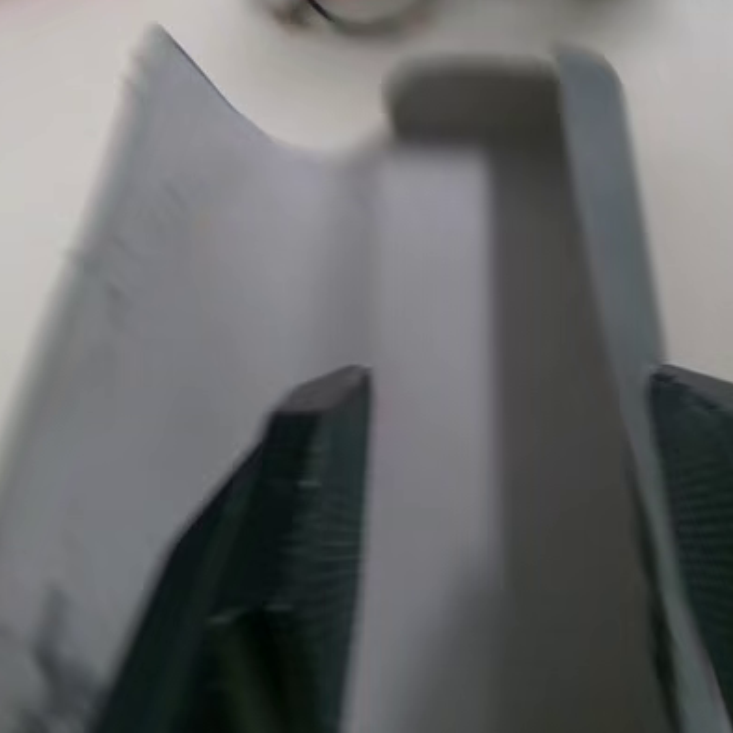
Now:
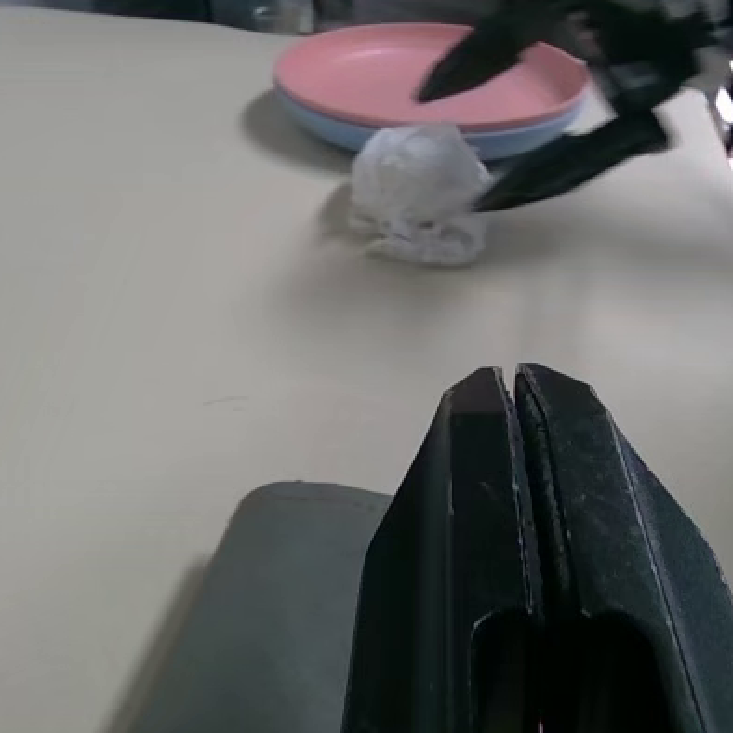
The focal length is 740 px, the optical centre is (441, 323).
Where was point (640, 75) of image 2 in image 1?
out of view
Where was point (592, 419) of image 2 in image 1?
on the gripper
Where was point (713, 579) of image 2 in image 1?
on the gripper
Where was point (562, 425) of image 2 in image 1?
on the gripper
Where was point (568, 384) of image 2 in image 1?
on the gripper
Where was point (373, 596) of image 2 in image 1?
on the gripper
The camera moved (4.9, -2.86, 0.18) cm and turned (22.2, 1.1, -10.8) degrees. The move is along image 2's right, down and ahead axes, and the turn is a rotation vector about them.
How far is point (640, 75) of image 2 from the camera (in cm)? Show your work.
Match in image 1: out of view, so can't triangulate
Depth by eye ≈ 27.5 cm
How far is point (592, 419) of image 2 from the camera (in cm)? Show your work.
Match in image 1: it moves with the camera, so can't triangulate
Depth by eye ≈ 7.7 cm
